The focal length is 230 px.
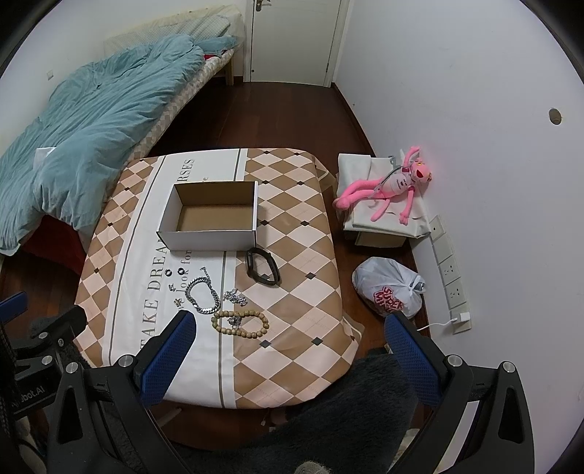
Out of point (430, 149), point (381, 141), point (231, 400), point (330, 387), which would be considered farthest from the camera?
point (381, 141)

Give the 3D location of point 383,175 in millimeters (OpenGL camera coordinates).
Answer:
(433, 340, -949)

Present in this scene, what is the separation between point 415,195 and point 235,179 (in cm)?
71.8

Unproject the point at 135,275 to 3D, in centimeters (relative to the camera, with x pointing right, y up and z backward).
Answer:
(-30.8, -5.4, -37.2)

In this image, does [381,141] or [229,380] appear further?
[381,141]

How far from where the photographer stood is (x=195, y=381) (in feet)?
0.98

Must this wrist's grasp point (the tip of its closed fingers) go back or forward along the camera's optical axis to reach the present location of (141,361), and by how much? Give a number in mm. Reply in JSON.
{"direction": "back", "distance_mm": 64}

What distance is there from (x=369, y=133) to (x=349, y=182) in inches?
26.42

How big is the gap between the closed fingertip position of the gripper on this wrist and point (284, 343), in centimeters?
24.3

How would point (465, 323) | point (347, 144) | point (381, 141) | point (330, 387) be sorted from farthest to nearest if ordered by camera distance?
point (347, 144)
point (381, 141)
point (465, 323)
point (330, 387)

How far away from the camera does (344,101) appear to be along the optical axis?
5.554 ft

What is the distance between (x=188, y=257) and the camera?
15.97 inches

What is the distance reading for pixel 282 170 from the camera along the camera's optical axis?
0.55 metres

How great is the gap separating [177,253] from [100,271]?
199 millimetres

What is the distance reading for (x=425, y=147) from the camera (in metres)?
0.74

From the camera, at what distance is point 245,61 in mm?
1656

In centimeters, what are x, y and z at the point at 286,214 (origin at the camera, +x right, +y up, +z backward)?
(-0.8, 7.3, -47.9)

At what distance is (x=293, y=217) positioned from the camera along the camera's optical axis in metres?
0.48

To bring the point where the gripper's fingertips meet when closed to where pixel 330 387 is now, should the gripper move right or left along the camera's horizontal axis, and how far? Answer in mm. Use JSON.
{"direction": "right", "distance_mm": 67}

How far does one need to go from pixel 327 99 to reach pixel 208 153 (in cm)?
177.8

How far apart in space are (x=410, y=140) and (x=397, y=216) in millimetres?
383

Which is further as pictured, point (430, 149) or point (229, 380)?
point (430, 149)

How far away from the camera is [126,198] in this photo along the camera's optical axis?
0.46 meters

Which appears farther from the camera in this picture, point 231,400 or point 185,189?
point 185,189

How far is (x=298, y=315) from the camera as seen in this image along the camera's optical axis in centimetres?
36.8

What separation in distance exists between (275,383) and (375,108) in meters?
1.49

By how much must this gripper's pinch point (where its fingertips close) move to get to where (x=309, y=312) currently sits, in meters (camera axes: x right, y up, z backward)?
(0.031, -0.072, -0.242)
